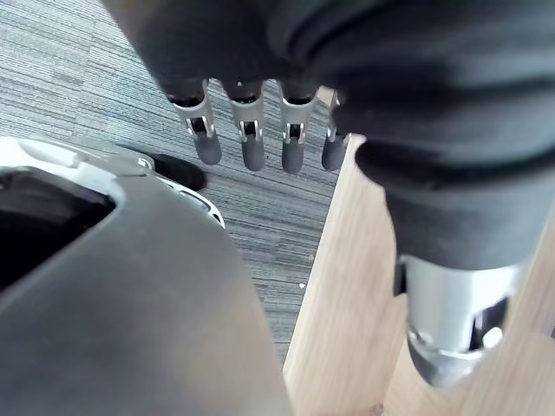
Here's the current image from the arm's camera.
How much greater is the camera distance to the point at (x=268, y=236) than to the point at (x=223, y=276)? No need to be exact. Write numbers in words.
Five hundred ninety-four millimetres.
Tell me the distance between the camera and the grey carpet at (x=105, y=78). No need to be exact. Write numbers in words.
Four hundred ninety-six millimetres.
Say how much deeper the point at (x=291, y=178) sits than the point at (x=119, y=78). No need to be exact. Write numbers in words.
One hundred sixty-six millimetres.
Which of the point at (x=176, y=277) or the point at (x=307, y=211) is the shorter distance from the camera?
The point at (x=176, y=277).
